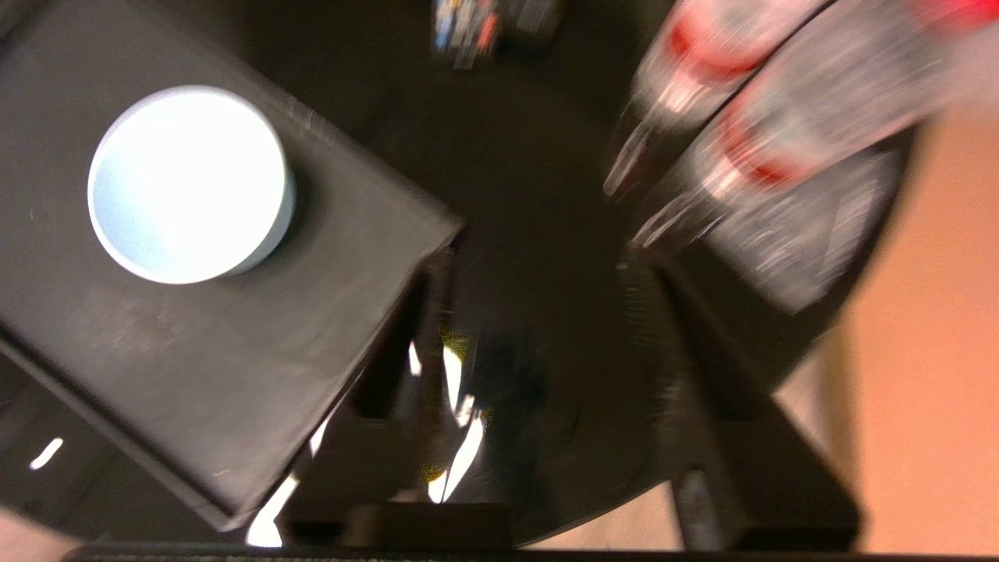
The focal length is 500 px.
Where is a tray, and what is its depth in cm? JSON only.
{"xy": [206, 368], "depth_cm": 32.4}
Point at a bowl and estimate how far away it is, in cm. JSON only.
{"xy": [189, 184], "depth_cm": 34.3}
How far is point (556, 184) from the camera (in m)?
0.359
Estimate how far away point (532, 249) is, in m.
0.353
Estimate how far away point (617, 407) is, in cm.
33.8
